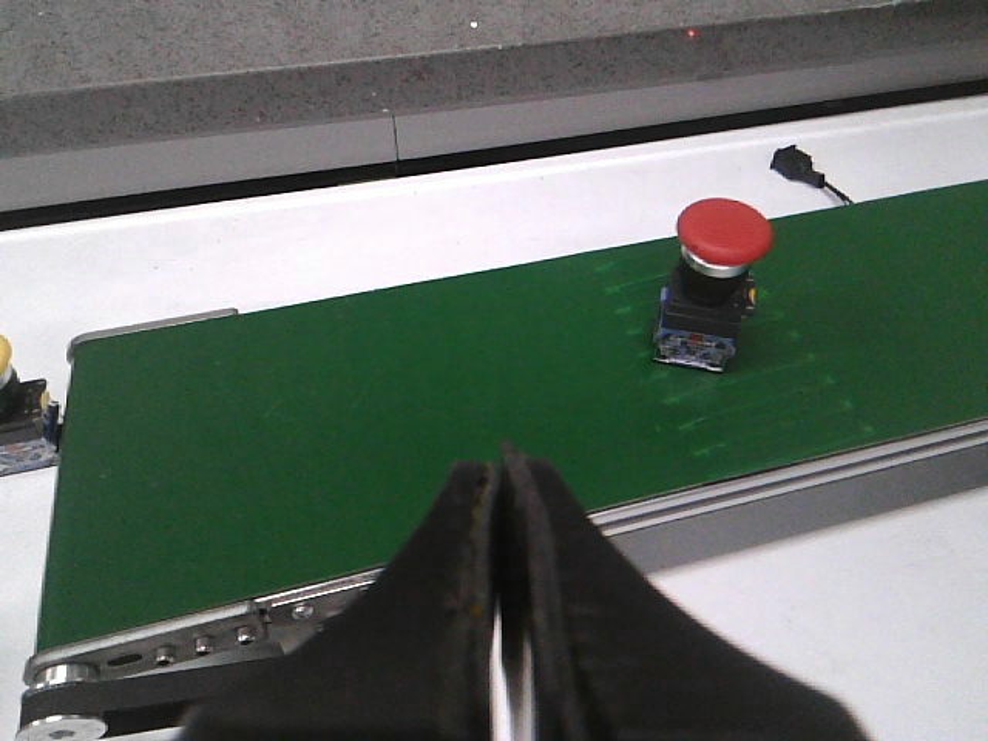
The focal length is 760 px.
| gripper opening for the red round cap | 3.7 centimetres. |
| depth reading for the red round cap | 30.3 centimetres. |
